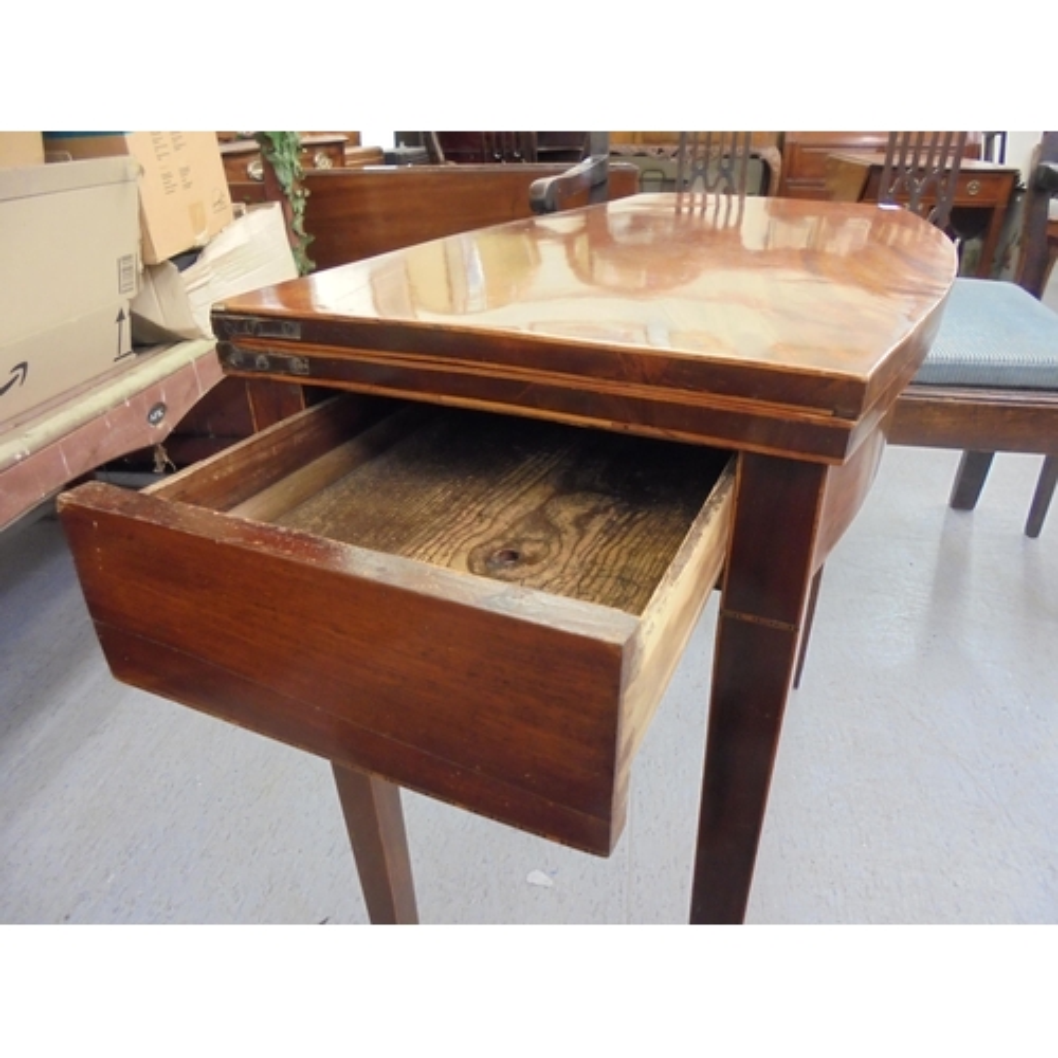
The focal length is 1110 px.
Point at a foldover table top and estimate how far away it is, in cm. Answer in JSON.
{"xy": [627, 320], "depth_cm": 88.6}
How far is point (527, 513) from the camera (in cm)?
103.9
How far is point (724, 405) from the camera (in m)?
0.80
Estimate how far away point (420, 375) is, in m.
0.90
